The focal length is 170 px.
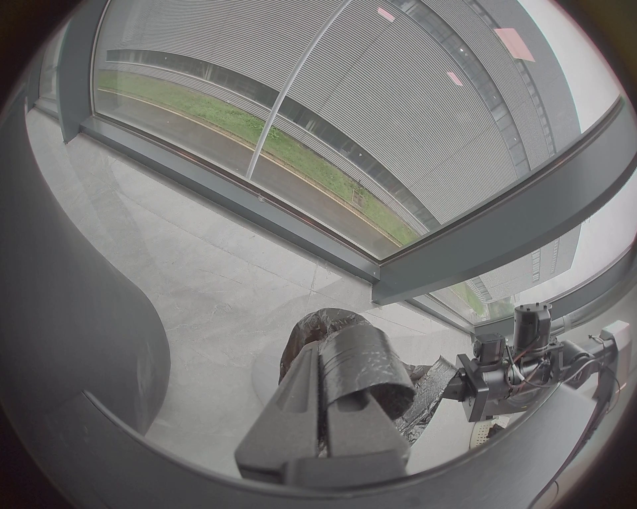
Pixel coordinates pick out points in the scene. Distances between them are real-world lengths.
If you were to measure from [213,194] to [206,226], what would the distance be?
0.313 ft

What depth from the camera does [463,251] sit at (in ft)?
1.288

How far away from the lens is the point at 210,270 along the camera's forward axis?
37.6 cm

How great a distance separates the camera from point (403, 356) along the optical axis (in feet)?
2.073

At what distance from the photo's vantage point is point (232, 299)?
0.381 m

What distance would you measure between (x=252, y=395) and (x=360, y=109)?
680mm

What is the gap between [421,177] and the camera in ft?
1.251

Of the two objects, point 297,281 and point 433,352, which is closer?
point 297,281

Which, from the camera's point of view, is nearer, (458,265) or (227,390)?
(227,390)

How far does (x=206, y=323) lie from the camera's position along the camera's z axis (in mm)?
329

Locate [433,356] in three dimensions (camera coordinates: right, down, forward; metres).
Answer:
(0.613, 0.543, 0.735)

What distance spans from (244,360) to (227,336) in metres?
0.068

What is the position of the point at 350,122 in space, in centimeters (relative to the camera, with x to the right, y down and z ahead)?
(6.8, -29.4, 31.5)

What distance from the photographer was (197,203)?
0.412m

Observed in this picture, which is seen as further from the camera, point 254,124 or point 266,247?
point 266,247

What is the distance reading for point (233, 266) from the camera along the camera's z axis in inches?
16.17

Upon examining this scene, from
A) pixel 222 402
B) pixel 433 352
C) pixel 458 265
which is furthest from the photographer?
pixel 433 352

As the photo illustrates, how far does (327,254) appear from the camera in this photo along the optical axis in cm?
56.0

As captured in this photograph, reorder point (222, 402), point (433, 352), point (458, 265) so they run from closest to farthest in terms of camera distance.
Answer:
1. point (222, 402)
2. point (458, 265)
3. point (433, 352)

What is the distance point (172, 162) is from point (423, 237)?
821 mm

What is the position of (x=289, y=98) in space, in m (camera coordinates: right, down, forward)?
(-0.066, -0.353, 0.298)

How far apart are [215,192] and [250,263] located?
0.728 ft

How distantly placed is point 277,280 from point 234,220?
0.215m
